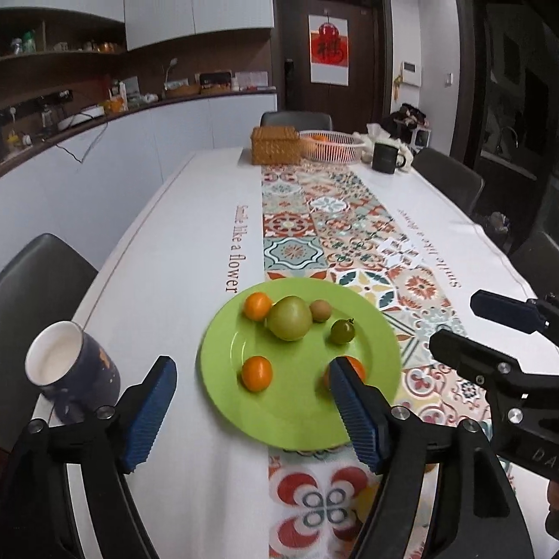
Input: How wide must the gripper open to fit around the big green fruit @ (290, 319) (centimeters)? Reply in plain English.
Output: A grasp on the big green fruit @ (290, 319) requires a jaw opening of about 4.6 centimeters.
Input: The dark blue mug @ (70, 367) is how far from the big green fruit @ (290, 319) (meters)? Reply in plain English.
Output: The 3D distance between the big green fruit @ (290, 319) and the dark blue mug @ (70, 367) comes to 0.222 meters.
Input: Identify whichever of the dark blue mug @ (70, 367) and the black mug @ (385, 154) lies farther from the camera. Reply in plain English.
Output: Comparing how far the dark blue mug @ (70, 367) and the black mug @ (385, 154) are from the camera, the farther is the black mug.
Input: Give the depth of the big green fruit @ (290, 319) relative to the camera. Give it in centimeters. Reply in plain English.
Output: Seen from the camera, the big green fruit @ (290, 319) lies at a depth of 27.4 centimeters.
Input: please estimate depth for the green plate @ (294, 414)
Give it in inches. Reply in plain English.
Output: In this image, the depth of the green plate @ (294, 414) is roughly 9.1 inches.
